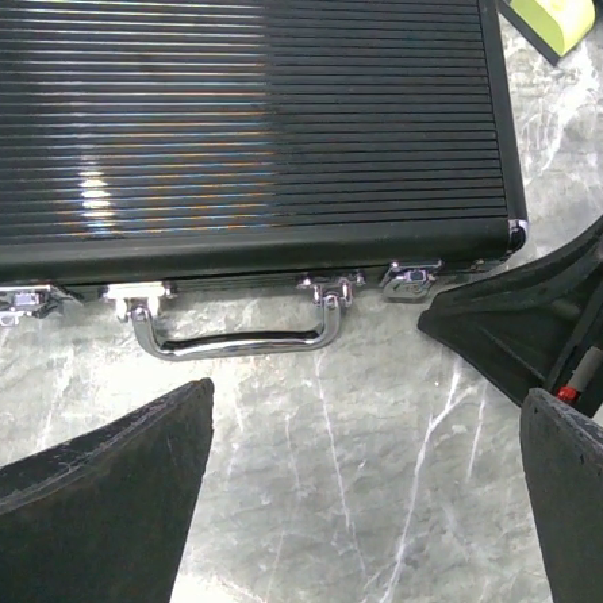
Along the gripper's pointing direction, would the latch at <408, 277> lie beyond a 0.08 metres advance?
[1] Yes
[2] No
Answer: 1
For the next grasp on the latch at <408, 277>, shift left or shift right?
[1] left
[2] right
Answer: 2
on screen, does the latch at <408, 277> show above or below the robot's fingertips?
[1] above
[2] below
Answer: 1
